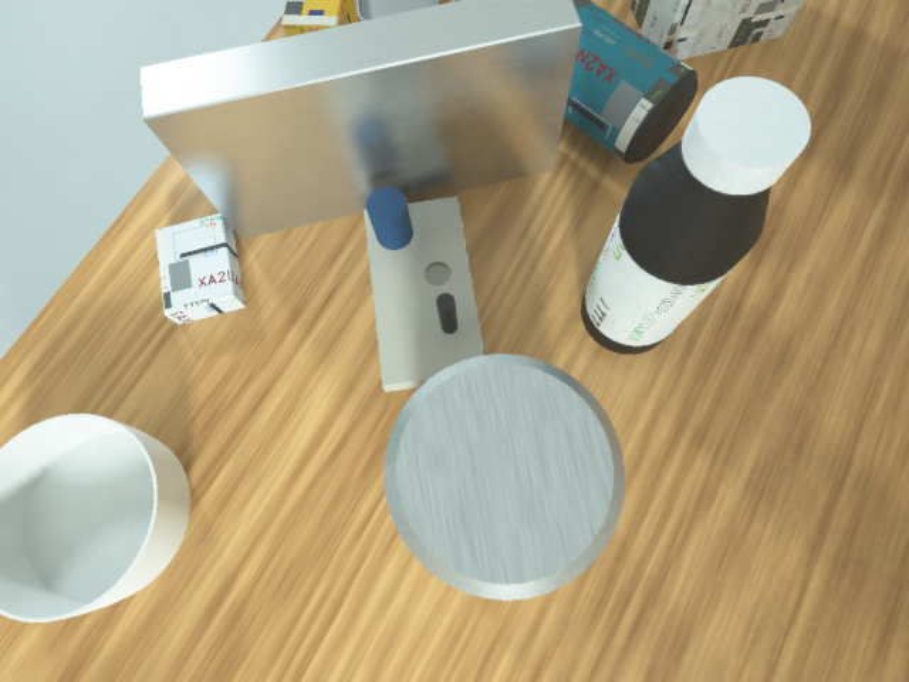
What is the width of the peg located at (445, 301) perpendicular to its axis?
8 mm.
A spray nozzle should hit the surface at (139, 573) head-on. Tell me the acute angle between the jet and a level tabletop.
2 degrees.
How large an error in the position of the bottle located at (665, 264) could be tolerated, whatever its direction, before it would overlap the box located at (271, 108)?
68 mm.
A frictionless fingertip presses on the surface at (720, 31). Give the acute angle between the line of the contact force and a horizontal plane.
0 degrees.
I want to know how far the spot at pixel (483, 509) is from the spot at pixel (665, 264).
106 mm.
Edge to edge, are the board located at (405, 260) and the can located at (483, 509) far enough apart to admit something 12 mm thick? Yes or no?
Yes.
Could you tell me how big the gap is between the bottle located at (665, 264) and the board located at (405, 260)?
53 mm.
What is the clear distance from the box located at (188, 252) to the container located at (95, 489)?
56 mm.
